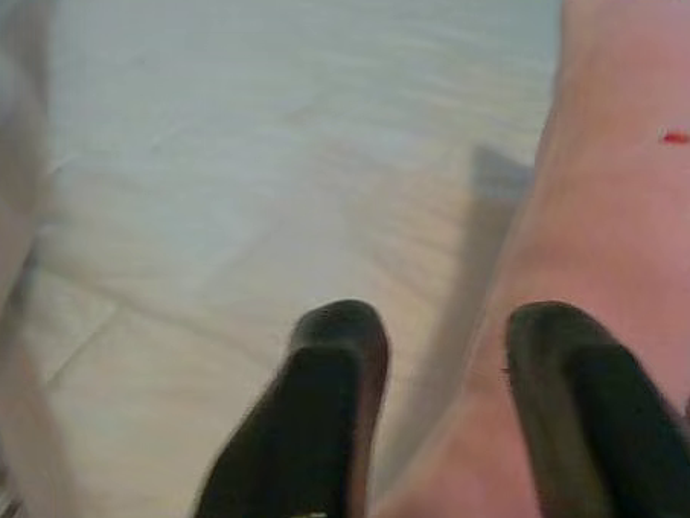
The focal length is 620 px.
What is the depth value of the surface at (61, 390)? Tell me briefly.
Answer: The surface at (61, 390) sits 0.248m from the camera.
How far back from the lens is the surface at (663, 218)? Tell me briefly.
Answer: The surface at (663, 218) appears at a camera distance of 0.203m.
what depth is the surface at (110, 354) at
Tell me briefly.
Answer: The depth at the surface at (110, 354) is 0.269m.
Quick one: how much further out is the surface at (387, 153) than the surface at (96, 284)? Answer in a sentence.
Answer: The difference in camera distance, the surface at (387, 153) minus the surface at (96, 284), is 0.169m.
